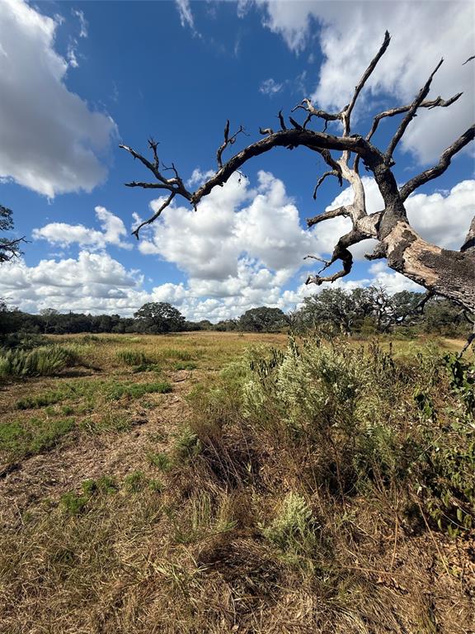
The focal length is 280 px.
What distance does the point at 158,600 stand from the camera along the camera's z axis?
2285 millimetres

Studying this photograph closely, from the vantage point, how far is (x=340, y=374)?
2.99 metres

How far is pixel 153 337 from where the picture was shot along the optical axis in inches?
1540

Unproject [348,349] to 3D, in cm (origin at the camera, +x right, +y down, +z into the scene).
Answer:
(138, 41, 354)

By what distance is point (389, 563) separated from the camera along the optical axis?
95.1 inches

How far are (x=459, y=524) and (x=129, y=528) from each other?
3.21m

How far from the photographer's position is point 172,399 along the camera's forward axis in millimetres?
8336

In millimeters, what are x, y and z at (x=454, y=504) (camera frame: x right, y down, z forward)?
(1867, 1612, 2439)

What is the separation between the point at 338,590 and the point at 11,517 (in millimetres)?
3837

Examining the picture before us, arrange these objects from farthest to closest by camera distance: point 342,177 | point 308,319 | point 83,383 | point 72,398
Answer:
point 83,383
point 72,398
point 308,319
point 342,177

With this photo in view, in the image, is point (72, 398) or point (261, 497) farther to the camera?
point (72, 398)

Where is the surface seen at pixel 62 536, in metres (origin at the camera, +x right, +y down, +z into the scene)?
(-1.86, 2.32, 3.01)

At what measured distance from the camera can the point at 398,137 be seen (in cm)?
301

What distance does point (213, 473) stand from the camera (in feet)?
12.0

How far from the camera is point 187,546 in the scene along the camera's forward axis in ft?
8.77

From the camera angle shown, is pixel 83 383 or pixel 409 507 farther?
pixel 83 383

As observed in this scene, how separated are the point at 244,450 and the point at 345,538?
172cm

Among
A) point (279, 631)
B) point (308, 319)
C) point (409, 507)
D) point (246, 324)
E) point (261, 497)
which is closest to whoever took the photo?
point (279, 631)

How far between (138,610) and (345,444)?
95.3 inches

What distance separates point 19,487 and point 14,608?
2222 mm

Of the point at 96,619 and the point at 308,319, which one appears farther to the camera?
the point at 308,319

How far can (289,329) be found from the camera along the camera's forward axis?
165 inches

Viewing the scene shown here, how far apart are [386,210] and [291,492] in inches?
123
